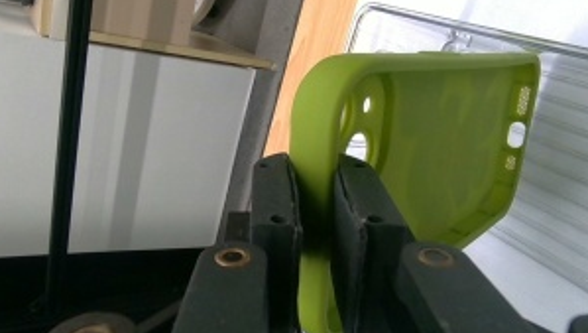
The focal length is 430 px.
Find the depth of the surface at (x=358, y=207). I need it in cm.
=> 7.7 centimetres
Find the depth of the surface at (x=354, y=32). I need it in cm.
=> 32.5 centimetres
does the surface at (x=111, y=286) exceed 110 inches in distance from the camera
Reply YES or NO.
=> NO
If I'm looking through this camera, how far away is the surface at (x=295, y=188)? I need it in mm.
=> 87 millimetres
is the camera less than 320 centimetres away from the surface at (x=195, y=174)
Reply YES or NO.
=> YES
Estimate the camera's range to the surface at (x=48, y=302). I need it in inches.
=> 42.6 inches
